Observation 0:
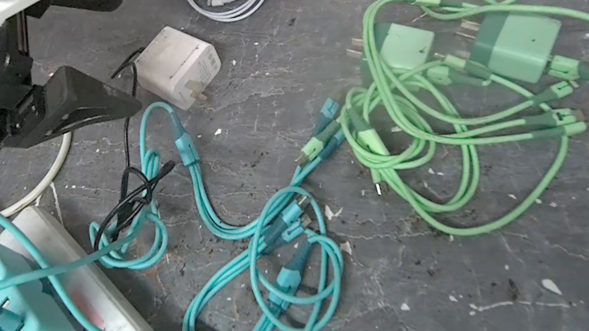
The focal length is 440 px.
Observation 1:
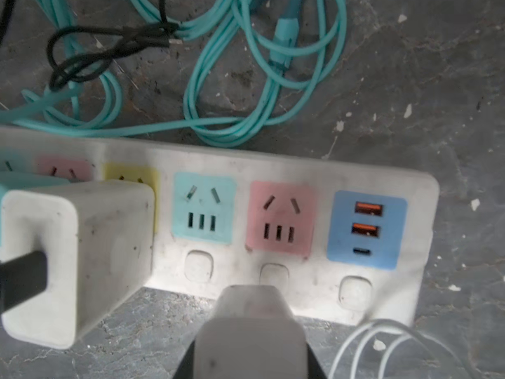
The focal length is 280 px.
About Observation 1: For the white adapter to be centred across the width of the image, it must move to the right.
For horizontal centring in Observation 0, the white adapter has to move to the right.
